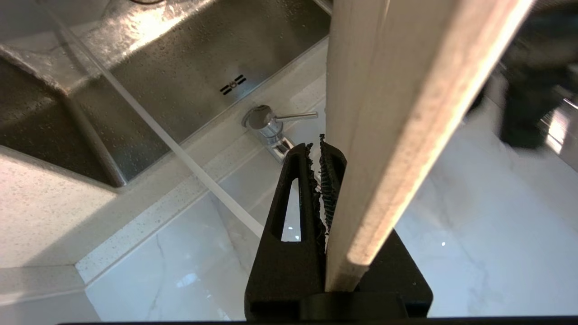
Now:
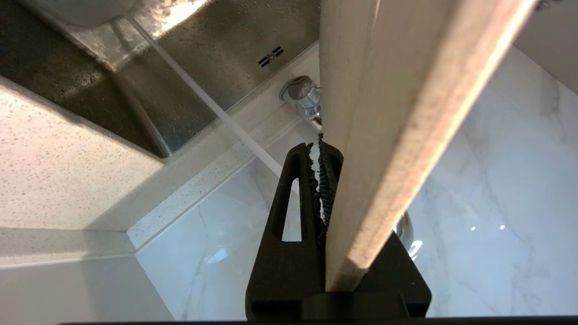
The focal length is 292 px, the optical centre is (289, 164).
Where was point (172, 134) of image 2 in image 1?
[128, 162]
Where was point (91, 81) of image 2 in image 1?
[38, 107]
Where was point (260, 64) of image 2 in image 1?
[222, 92]
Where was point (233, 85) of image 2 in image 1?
[193, 112]
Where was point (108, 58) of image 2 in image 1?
[60, 81]
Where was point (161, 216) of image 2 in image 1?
[116, 247]
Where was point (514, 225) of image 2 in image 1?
[467, 247]
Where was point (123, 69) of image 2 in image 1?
[78, 93]
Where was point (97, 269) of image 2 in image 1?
[35, 311]
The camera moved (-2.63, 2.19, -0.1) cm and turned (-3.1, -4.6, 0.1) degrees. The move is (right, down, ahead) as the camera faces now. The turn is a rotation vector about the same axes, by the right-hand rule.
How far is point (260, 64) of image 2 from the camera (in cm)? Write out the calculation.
Match in image 1: (222, 92)
Lens distortion: small
Without the rotation = (222, 92) rotated by (3.1, 4.6, -0.1) degrees = (245, 76)
Disparity in x = 245 - 260 = -15 px
Pixels from centre = 245 - 289 = -44 px
Depth = (focal length × move right - pixels from centre × move ahead) / disparity = (292 × (-2.63) - (-44) × (-0.1)) / (-15) = (-767.96 - 4.4) / (-15) = -772.36 / (-15) = 51.5 cm
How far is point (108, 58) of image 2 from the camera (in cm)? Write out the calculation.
Match in image 1: (60, 81)
Lens distortion: small
Without the rotation = (60, 81) rotated by (3.1, 4.6, -0.1) degrees = (92, 69)
Disparity in x = 92 - 108 = -16 px
Pixels from centre = 92 - 289 = -197 px
Depth = (focal length × move right - pixels from centre × move ahead) / disparity = (292 × (-2.63) - (-197) × (-0.1)) / (-16) = (-767.96 - 19.7) / (-16) = -787.66 / (-16) = 49.2 cm
